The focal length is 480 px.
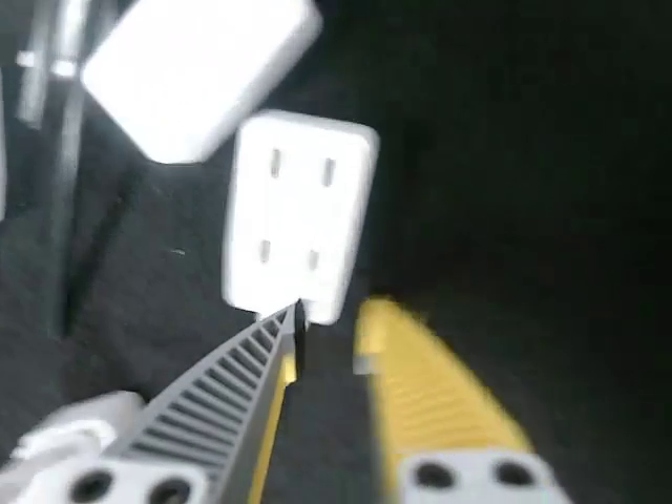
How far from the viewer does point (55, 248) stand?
14.4cm

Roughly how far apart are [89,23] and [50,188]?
47 mm

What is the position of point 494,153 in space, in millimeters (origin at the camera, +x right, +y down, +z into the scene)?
(42, -23, 118)

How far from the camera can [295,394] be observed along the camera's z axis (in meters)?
0.146

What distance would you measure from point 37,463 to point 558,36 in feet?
0.558

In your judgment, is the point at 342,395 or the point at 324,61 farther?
the point at 342,395

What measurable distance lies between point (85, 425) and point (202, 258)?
0.059 metres

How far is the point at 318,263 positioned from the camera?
12.3 centimetres

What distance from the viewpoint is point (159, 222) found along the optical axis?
137 mm

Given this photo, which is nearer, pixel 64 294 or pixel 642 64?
pixel 642 64

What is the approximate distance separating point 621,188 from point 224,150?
0.100 metres

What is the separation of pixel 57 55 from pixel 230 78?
0.056m

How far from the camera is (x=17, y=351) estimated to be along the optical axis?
0.517 feet

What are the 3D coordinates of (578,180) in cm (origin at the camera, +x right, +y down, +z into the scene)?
(6.1, -1.6, 11.6)

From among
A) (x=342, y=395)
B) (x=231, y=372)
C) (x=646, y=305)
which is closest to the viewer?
(x=231, y=372)

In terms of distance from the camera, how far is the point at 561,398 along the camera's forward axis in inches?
5.25

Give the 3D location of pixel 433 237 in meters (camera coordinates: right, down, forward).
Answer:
(0.029, -0.002, 0.126)

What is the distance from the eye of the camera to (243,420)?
8.6 centimetres

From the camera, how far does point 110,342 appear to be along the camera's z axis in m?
0.151

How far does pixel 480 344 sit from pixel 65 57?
0.136m

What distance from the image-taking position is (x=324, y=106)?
12.1cm

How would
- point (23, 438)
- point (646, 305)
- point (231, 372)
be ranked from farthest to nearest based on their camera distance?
1. point (23, 438)
2. point (646, 305)
3. point (231, 372)

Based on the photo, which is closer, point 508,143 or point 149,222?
point 508,143
